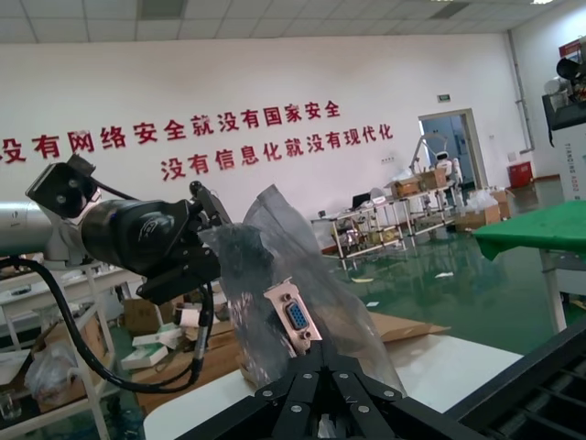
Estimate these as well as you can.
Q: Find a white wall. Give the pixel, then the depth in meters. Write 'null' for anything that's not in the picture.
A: (276, 74), 5.42 meters
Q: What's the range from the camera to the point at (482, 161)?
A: Looks like 6.79 meters.
